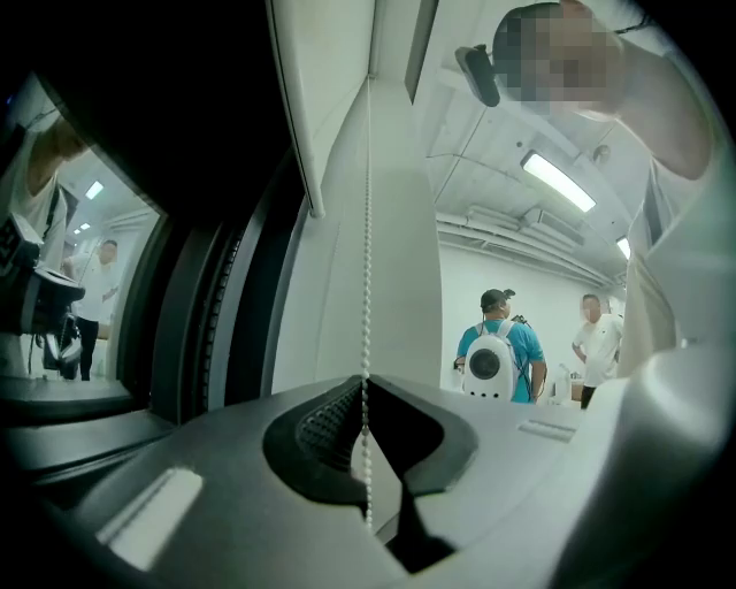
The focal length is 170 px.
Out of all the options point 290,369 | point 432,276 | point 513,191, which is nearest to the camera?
point 290,369

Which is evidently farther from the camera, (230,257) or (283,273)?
(283,273)

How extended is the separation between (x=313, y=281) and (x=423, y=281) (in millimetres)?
164

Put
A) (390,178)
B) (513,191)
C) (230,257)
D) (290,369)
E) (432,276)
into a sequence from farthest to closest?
(513,191)
(390,178)
(432,276)
(290,369)
(230,257)

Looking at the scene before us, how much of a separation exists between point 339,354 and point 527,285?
11.213 ft

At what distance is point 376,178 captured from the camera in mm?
310

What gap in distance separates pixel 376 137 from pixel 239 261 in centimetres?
44.7

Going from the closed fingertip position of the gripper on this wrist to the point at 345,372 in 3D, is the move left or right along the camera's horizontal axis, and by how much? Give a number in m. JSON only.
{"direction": "left", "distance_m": 0.034}

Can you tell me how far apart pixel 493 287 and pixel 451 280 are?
2.431 ft

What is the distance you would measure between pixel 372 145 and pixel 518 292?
10.099 feet

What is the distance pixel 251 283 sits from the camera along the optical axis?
199mm

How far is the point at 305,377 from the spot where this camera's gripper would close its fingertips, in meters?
0.145

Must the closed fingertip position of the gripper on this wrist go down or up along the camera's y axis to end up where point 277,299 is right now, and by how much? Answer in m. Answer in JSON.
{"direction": "up", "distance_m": 0.044}

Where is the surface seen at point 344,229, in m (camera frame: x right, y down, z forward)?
(-0.034, -0.102, 0.272)

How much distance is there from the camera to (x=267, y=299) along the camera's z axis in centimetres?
19.7

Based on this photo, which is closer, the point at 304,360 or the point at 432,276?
the point at 304,360

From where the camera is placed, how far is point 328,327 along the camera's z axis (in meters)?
0.229

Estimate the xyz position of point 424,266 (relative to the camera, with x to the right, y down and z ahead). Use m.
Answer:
(0.093, -0.041, 0.261)

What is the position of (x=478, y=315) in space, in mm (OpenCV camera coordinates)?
(1547, 322, 2112)

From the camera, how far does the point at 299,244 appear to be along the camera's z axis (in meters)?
0.258

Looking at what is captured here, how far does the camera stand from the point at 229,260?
0.163 m

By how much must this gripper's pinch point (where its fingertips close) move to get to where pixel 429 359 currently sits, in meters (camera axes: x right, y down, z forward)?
(0.080, 0.040, 0.113)

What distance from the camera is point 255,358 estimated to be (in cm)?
17.8

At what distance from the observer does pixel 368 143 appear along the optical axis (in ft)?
1.139

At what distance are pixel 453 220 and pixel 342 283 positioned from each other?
2.032 metres

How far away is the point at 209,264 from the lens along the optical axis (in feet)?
0.505

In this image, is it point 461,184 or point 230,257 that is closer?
point 230,257
